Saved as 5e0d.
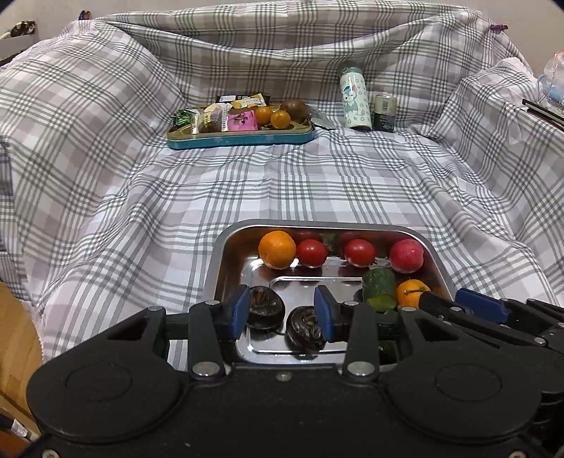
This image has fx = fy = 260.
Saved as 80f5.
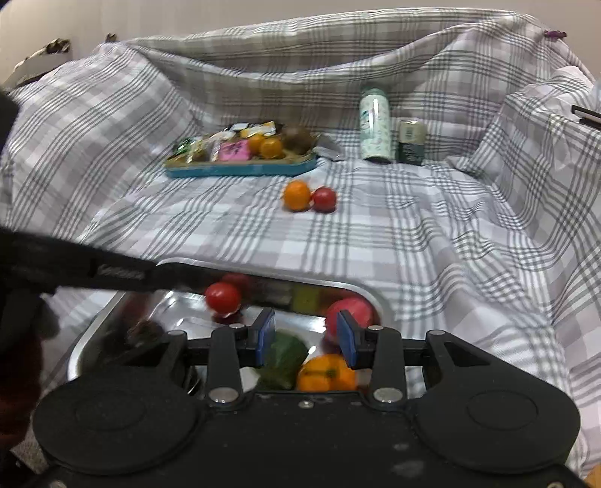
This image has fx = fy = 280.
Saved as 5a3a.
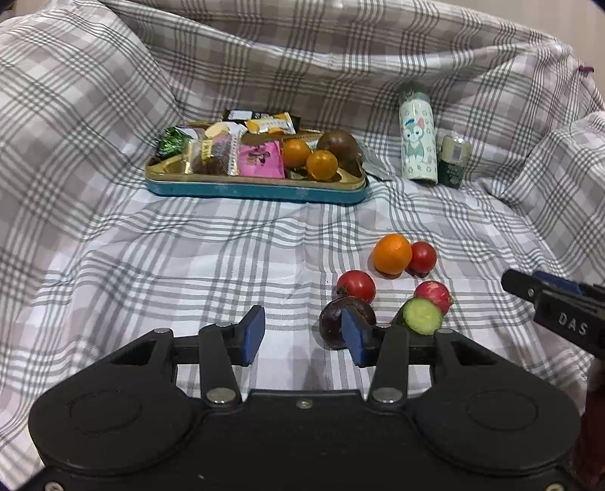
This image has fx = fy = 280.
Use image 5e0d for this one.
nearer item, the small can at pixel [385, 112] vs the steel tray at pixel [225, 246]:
The steel tray
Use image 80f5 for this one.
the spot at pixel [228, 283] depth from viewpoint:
10.3 inches
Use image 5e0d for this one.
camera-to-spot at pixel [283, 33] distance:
20.7 inches
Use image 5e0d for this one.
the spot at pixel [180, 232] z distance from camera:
12.0 inches
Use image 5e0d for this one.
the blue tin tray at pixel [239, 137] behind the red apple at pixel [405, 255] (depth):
8.0 inches
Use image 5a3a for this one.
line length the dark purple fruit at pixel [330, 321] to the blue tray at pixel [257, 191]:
8.0 inches
